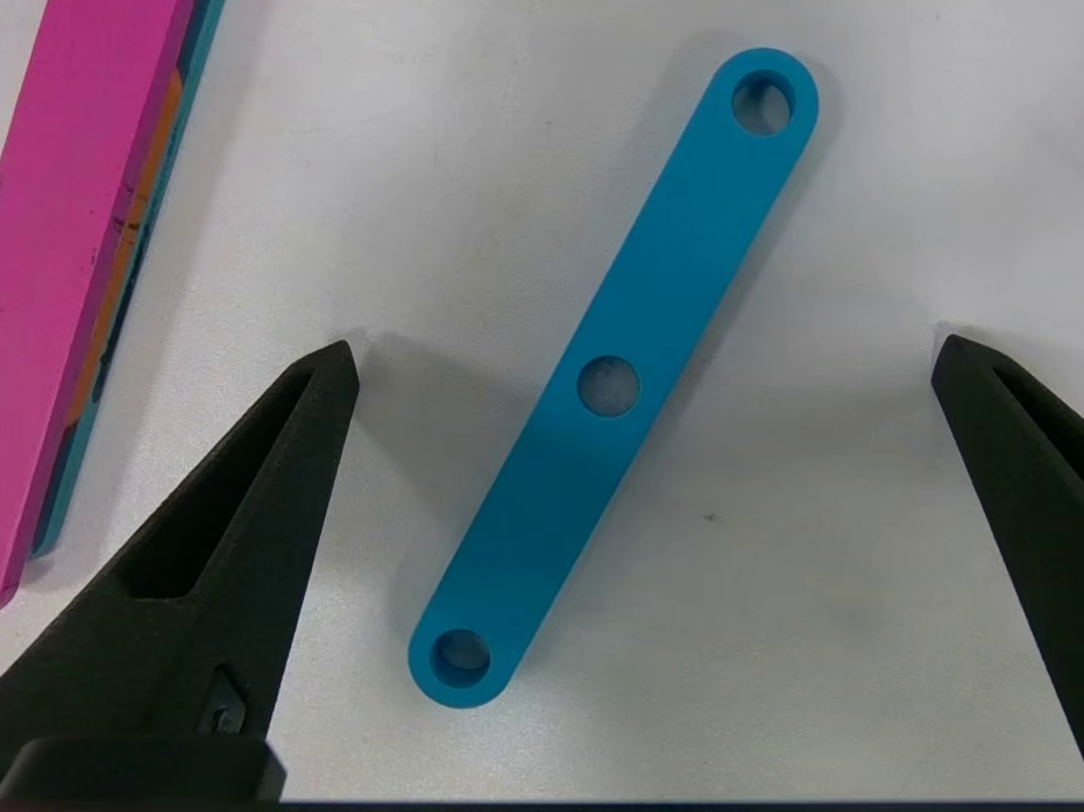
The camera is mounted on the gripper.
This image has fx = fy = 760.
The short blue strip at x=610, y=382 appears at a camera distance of 13 cm.
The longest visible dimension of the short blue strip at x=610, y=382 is 12 cm.
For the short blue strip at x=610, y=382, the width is 2 cm.
